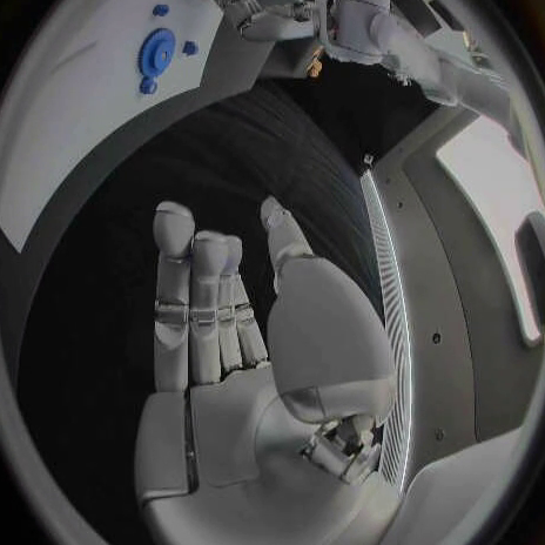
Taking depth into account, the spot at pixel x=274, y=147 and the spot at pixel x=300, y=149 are 0.39 meters apart.
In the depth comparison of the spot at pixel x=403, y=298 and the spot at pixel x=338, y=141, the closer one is the spot at pixel x=403, y=298.
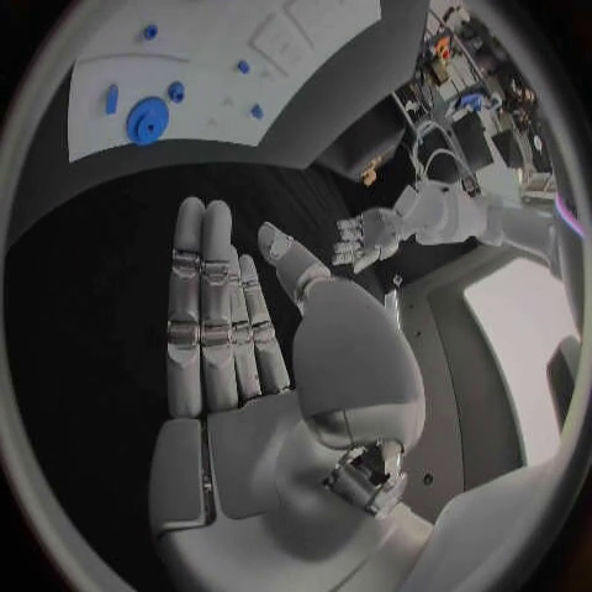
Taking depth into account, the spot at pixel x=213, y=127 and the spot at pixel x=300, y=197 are 1.30 meters apart.
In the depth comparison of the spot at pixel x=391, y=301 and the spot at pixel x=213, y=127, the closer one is the spot at pixel x=213, y=127.
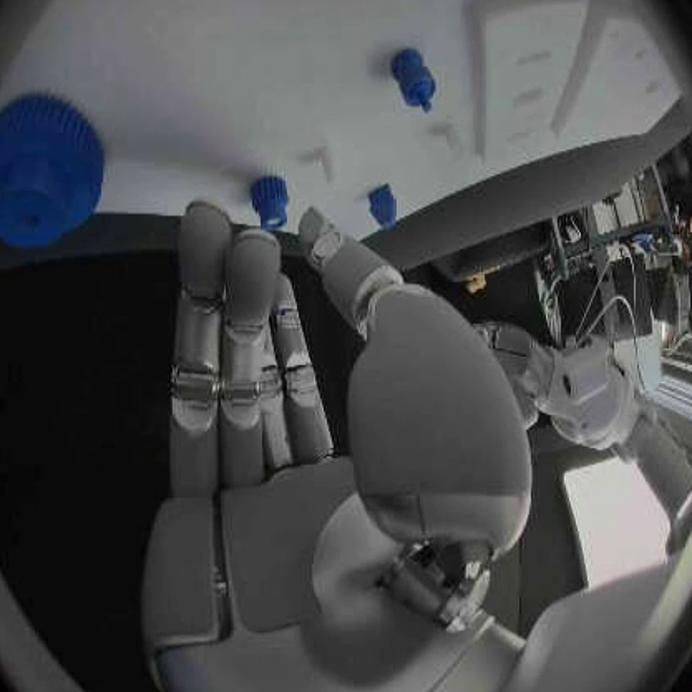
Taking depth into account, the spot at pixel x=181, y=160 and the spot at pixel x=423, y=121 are 0.13 meters apart.
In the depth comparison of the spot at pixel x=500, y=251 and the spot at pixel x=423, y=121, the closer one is the spot at pixel x=423, y=121.
